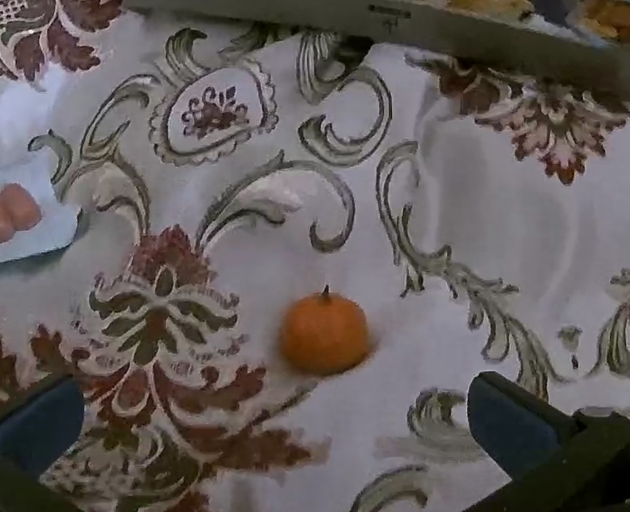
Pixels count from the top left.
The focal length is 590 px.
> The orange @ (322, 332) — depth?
Roughly 0.241m from the viewpoint.
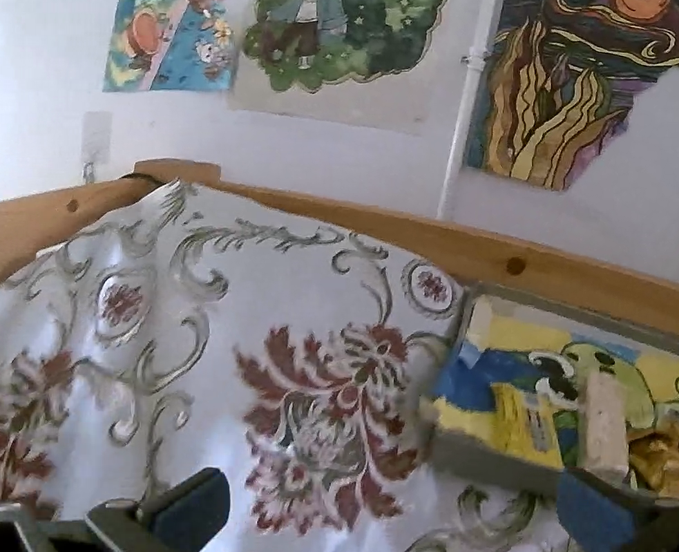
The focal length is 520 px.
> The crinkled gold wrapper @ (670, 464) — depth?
Roughly 0.334m from the viewpoint.
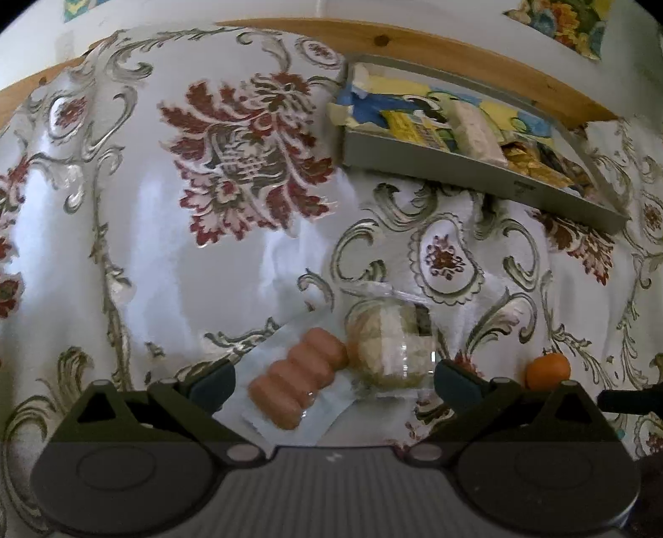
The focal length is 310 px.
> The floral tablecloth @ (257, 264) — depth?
Roughly 0.203m from the viewpoint.
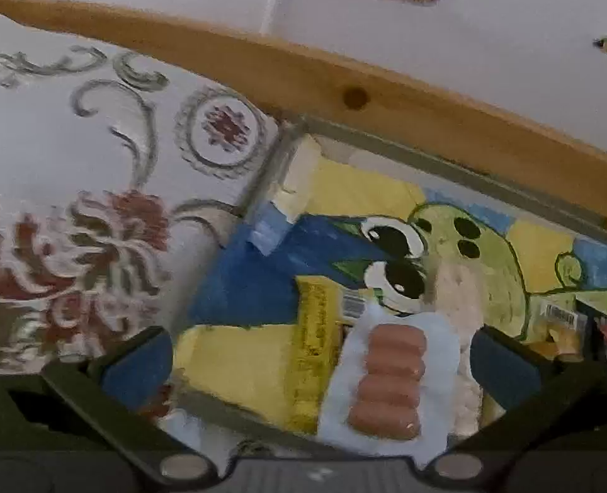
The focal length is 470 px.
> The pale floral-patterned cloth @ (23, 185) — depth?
Roughly 0.221m from the viewpoint.
